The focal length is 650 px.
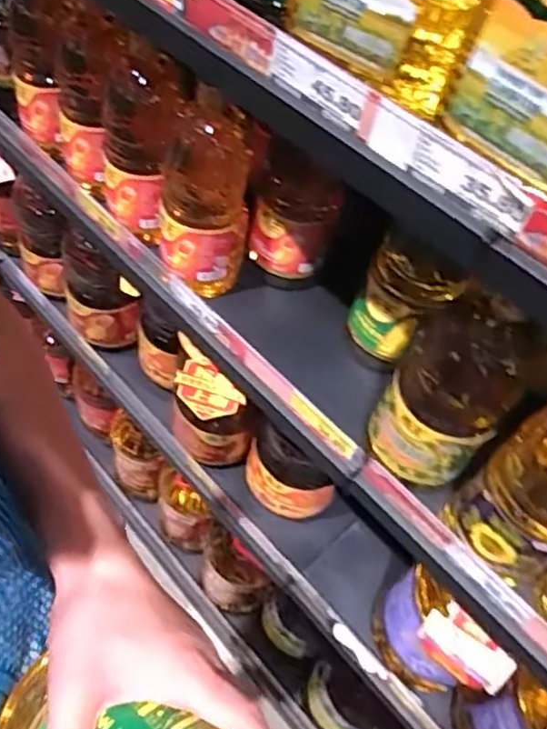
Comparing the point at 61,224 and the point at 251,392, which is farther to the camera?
the point at 61,224

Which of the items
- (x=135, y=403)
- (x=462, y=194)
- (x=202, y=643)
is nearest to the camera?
(x=202, y=643)

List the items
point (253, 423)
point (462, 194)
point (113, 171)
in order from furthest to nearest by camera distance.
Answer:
point (253, 423)
point (113, 171)
point (462, 194)

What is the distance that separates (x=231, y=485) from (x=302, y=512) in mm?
157

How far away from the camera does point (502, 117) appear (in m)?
0.408

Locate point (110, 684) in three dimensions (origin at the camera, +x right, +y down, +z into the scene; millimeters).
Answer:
(-89, 173, 352)

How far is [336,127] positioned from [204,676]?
37.8 cm

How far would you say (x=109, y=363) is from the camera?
122.6cm

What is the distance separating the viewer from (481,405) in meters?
0.607

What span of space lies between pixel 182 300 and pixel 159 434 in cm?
41.7

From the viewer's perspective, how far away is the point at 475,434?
0.624 m

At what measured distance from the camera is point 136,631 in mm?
366

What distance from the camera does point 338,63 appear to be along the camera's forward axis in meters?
0.464

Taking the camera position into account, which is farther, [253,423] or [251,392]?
[253,423]

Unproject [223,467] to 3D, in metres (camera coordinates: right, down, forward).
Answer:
(-0.091, 0.183, 1.164)

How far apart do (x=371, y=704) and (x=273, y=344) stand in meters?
0.715

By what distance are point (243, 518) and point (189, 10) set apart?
799 millimetres

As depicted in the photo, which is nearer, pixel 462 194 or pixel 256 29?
pixel 462 194

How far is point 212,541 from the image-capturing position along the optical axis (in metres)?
1.257

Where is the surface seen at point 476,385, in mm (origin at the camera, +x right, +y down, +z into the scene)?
(178, 18, 599)

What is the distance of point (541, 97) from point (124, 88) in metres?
0.507

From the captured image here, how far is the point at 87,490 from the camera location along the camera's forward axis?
0.414 meters

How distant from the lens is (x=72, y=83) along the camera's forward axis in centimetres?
80.2
